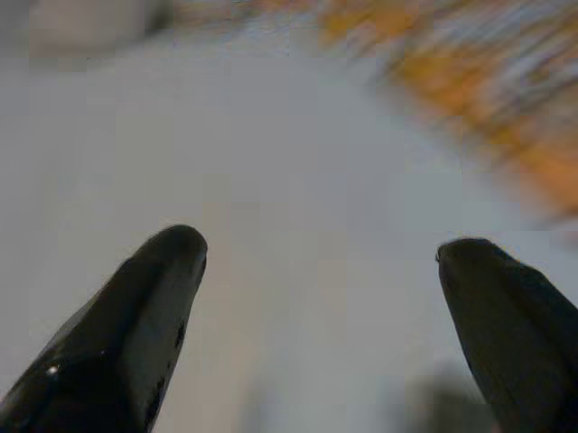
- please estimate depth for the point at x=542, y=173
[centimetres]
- 35.1cm
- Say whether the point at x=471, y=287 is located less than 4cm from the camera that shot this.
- No
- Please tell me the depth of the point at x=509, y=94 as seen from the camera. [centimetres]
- 46.5cm
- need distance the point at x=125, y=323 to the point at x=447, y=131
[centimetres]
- 43.7cm
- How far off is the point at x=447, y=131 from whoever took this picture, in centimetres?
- 42.6cm
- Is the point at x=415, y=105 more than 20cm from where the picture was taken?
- Yes
